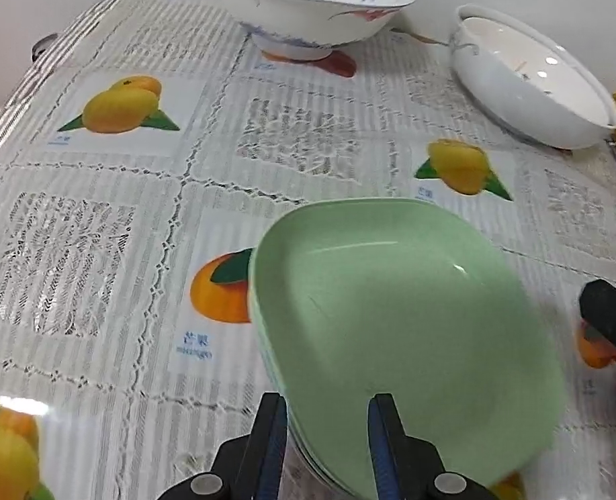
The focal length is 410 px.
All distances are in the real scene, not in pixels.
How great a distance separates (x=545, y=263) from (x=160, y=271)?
0.25 m

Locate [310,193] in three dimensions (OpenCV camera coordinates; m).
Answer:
(0.001, -0.033, 0.244)

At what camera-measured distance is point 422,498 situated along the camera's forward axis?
6.6cm

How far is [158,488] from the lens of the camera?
0.476 feet

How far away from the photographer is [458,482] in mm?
69

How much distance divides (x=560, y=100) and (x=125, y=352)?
0.47 m

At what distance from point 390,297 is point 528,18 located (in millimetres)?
418

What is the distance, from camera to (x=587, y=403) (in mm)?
208

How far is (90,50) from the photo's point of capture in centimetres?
29.3

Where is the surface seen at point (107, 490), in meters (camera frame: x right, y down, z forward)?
(-0.088, 0.099, 0.139)

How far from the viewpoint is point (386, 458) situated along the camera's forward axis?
8.2 centimetres

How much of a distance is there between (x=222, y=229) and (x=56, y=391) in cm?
11.9

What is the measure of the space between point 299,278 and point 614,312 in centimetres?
13.5

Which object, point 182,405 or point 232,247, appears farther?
point 232,247

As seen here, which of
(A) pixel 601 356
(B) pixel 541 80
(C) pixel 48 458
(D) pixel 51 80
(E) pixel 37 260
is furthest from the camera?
(B) pixel 541 80

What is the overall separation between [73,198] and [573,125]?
0.37 metres

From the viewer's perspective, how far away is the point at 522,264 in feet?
0.84

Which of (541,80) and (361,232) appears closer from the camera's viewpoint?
(361,232)

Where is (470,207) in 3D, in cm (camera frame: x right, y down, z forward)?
(11.2, -3.1, 27.1)

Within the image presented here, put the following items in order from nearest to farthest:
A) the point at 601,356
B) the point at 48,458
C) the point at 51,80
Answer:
the point at 48,458 → the point at 601,356 → the point at 51,80

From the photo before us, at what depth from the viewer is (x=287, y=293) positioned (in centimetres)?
17.7

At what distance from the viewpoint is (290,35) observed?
0.926 feet
